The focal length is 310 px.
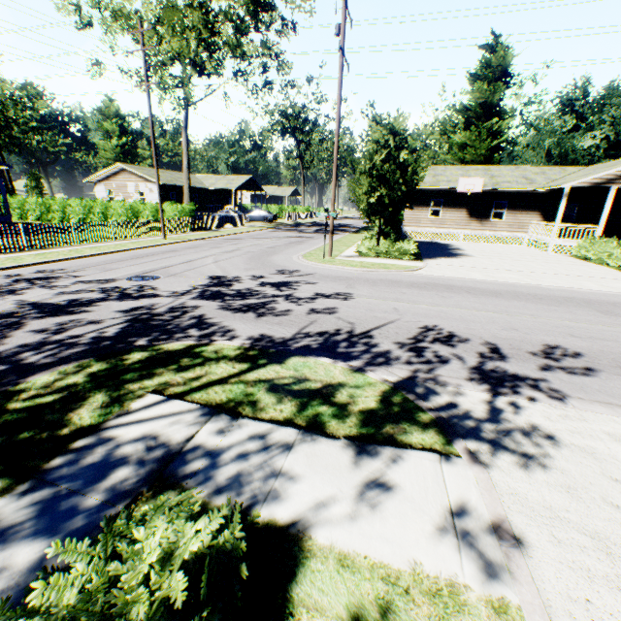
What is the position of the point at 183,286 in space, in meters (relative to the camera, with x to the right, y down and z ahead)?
(-4.19, -0.79, 10.27)

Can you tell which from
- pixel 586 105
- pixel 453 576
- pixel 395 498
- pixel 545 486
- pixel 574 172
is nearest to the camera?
pixel 453 576

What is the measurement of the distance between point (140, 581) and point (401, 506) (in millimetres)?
2180

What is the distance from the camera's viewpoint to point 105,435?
3654 mm

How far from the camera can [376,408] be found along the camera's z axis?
14.2 ft

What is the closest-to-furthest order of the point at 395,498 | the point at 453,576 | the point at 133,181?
the point at 453,576 → the point at 395,498 → the point at 133,181

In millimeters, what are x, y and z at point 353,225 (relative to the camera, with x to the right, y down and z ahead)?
(6366, -12518, 45781)

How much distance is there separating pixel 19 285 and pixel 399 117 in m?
15.9

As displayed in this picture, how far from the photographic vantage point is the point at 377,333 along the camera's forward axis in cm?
712

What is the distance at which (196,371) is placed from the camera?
16.7 feet

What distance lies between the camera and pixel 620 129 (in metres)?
39.2

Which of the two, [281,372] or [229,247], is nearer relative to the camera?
[281,372]

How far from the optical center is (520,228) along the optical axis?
85.3 feet

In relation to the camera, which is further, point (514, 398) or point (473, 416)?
point (514, 398)

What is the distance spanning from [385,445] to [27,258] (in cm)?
1662

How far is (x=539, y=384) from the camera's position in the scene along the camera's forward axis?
5.21 metres

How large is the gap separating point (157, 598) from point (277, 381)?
322 centimetres

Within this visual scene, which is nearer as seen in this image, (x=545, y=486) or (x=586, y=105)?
(x=545, y=486)

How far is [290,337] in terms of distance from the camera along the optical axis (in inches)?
268

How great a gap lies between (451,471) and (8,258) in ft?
58.3

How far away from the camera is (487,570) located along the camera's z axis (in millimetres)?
2449

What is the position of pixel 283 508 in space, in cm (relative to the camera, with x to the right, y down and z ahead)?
(-25, 183, 286)

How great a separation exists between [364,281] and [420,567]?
10.1m
